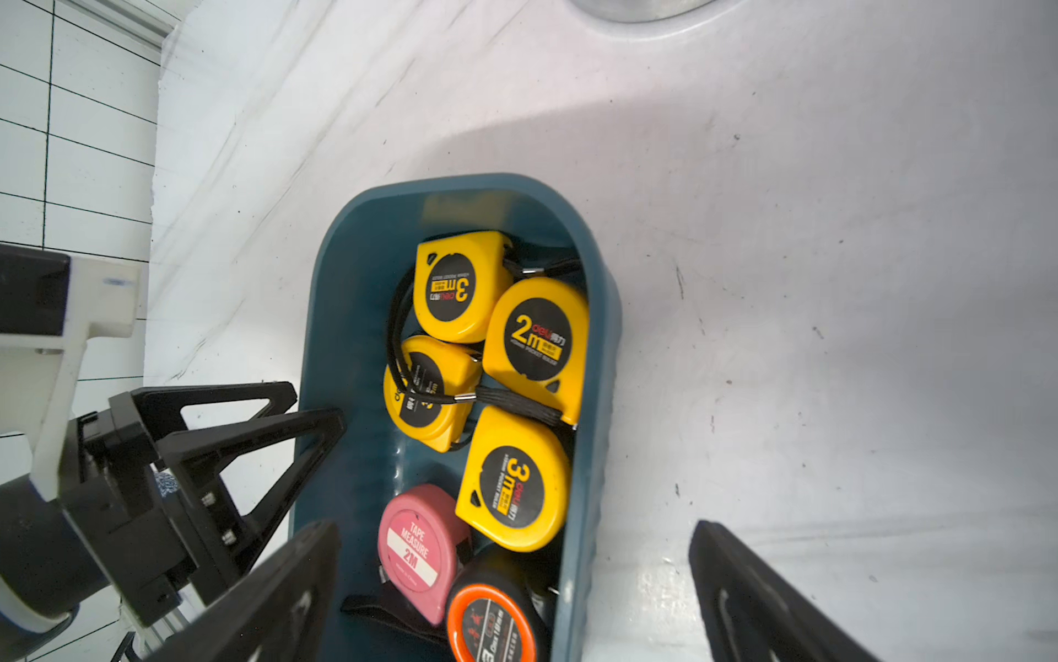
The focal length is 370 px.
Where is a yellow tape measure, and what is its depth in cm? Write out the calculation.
Location: (512, 502)
Endpoints: (502, 545), (532, 421)
Size in the image = √((532 − 502)² + (545 − 421)²) = 128 px
True size ≈ 5.6 cm
Distance = focal length × true size ÷ size in the image = 370 × 5.6 ÷ 128 = 16.2 cm
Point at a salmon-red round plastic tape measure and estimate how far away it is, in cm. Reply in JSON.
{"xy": [424, 536], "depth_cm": 19.6}
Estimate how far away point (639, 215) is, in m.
0.176
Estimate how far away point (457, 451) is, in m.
0.215
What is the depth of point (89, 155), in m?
0.515
